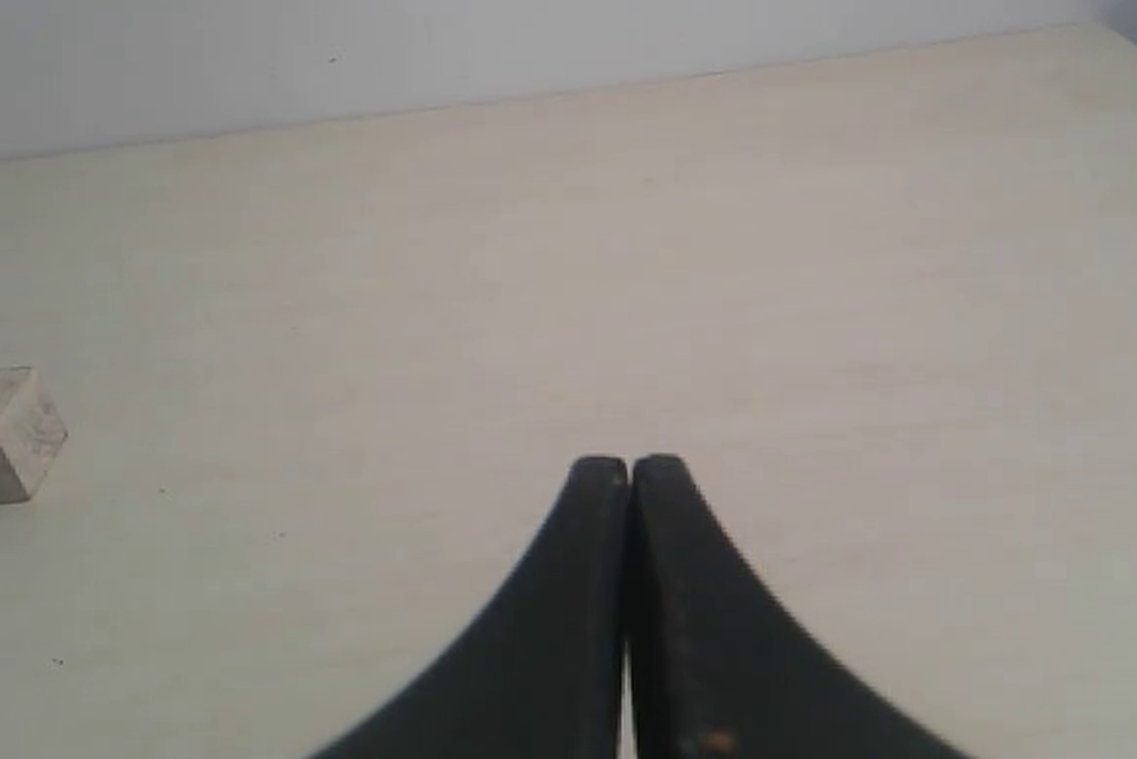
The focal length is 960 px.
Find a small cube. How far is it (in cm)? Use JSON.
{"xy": [32, 432], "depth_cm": 38.9}
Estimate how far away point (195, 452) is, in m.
0.40
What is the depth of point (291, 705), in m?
0.30
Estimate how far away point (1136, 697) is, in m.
0.27
